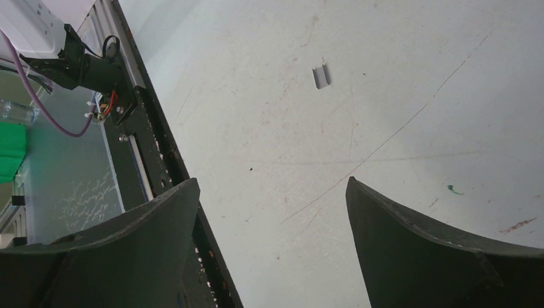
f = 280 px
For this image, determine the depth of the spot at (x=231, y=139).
37.1 cm
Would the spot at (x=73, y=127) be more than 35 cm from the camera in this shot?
yes
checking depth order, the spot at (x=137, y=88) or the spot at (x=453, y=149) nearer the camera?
the spot at (x=453, y=149)
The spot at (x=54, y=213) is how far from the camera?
61.2 cm
